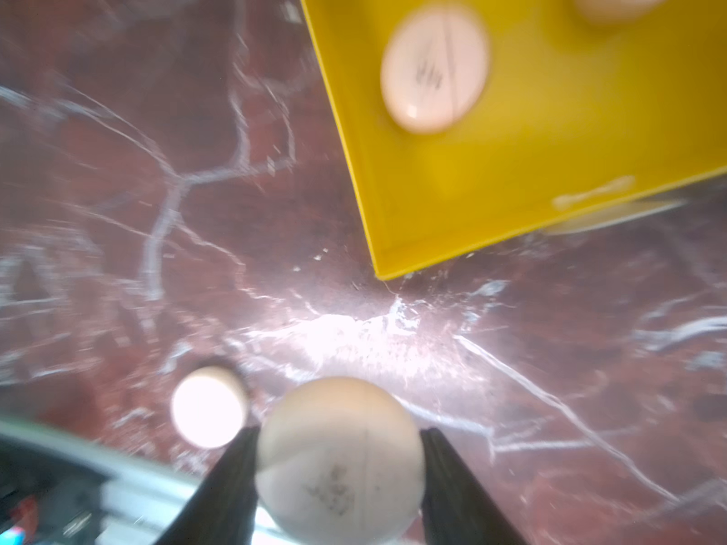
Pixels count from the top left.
[request] closest to cam between the open bottom drawer at pixel (545, 141) and the pale pink earphone case at pixel (338, 467)?
[reply] the pale pink earphone case
[request] Estimate the camera's range to point (115, 121).
[reply] 189 millimetres
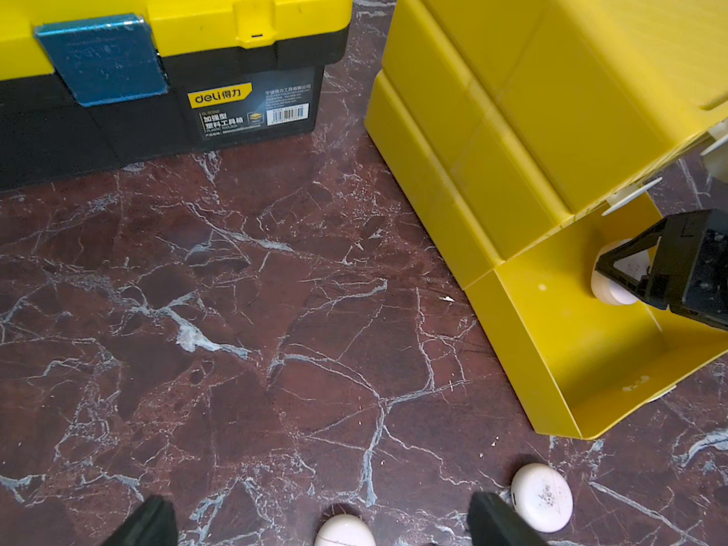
[request] closest to cam between point (14, 76) and point (71, 162)?
[reply] point (14, 76)
[request] Estimate the camera's range to point (345, 289).
[reply] 369 millimetres
